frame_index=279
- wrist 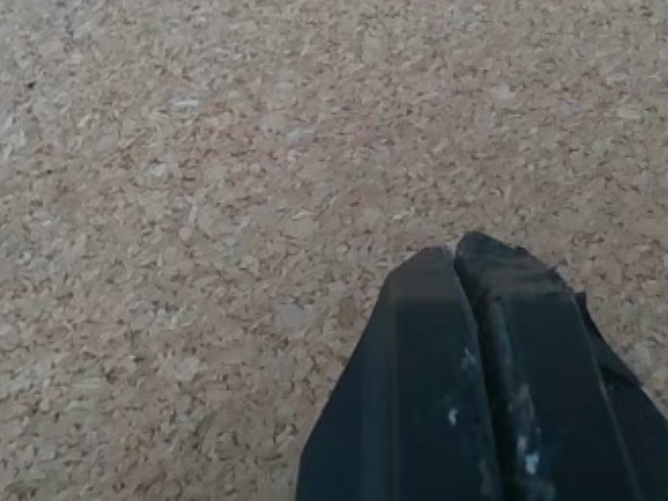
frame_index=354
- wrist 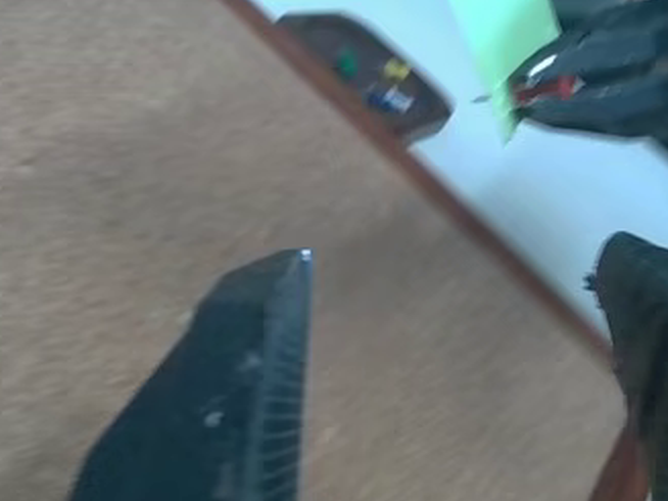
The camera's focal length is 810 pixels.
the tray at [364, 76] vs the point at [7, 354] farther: the tray at [364, 76]
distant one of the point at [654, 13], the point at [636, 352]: the point at [654, 13]
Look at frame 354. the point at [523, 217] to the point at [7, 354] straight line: 27.3cm
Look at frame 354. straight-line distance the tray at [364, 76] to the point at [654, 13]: 21.9cm
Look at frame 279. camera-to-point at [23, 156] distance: 12.3cm
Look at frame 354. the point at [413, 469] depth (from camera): 22.4cm
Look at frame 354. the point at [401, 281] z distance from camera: 28.8cm
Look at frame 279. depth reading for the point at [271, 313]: 10.5cm
